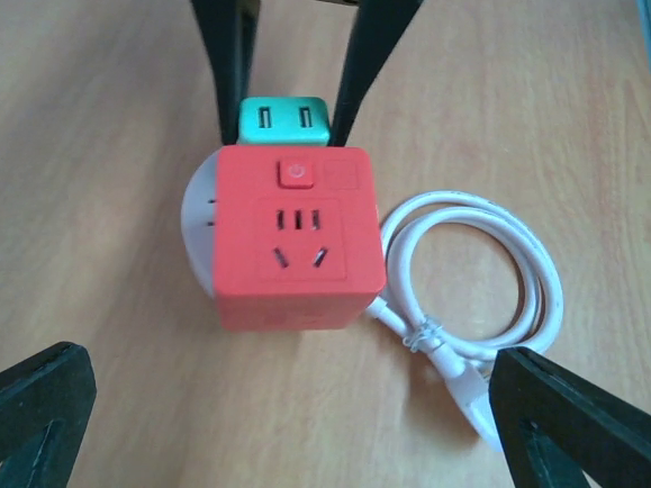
camera range to the red cube adapter at pixel (294,235) - 0.15 m
the red cube adapter at pixel (294,235) width across - 0.06 m
camera-to-small green USB plug at pixel (283,119) distance - 0.19 m
distance between the small green USB plug at pixel (283,119) and the red cube adapter at pixel (294,235) - 0.06 m
